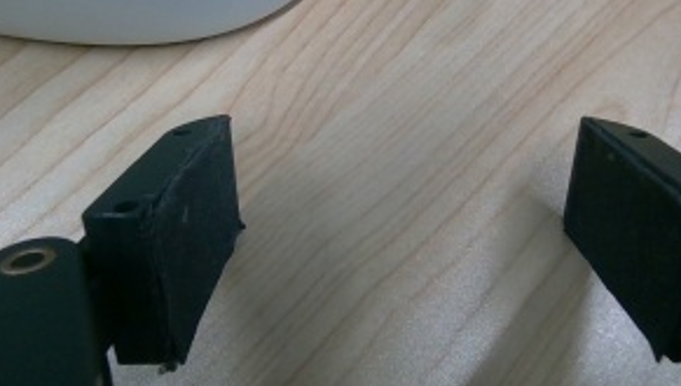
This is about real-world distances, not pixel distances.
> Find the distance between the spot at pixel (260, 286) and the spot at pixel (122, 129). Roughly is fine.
approx. 5 centimetres
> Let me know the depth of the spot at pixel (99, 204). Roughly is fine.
approx. 7 centimetres
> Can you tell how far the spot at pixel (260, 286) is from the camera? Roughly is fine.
approx. 10 centimetres
